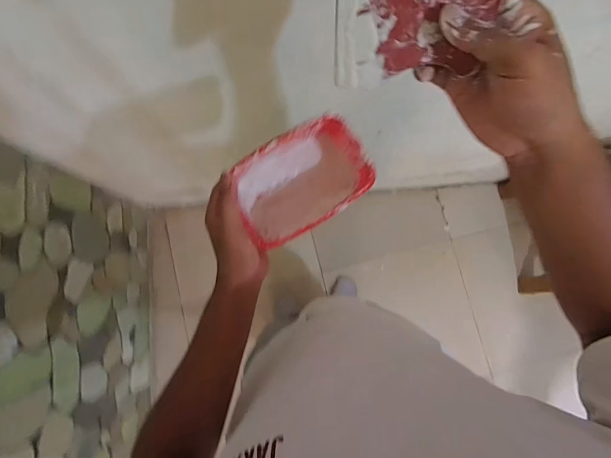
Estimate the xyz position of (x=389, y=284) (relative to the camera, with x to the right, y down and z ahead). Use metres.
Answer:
(0.395, 0.263, 1.663)

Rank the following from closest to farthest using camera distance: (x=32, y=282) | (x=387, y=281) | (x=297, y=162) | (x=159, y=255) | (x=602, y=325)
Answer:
1. (x=602, y=325)
2. (x=297, y=162)
3. (x=32, y=282)
4. (x=159, y=255)
5. (x=387, y=281)

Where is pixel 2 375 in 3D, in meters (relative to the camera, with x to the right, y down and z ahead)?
(-0.601, 0.292, 0.701)

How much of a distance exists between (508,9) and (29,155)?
1.01 metres

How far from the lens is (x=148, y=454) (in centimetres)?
35.6

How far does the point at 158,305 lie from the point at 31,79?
42.86 inches

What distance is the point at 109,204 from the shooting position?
1.22 m

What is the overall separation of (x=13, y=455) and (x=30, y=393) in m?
0.11

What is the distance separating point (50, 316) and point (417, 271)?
1.39 meters

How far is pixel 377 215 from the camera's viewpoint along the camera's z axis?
5.375 ft

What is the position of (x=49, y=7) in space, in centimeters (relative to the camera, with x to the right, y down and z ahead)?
(-31.4, -27.2, 43.3)

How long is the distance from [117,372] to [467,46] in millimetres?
1295

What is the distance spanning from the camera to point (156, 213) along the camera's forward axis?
1510 mm

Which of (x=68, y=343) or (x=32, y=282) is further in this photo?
(x=68, y=343)

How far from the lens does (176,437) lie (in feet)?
1.20

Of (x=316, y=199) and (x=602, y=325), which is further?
(x=316, y=199)

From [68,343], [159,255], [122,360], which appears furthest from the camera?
[159,255]

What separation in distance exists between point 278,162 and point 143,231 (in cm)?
120.3

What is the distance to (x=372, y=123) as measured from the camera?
5.008 ft

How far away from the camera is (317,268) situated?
5.117ft

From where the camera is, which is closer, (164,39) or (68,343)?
(164,39)

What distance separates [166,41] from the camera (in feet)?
1.64

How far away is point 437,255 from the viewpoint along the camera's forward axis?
1628mm
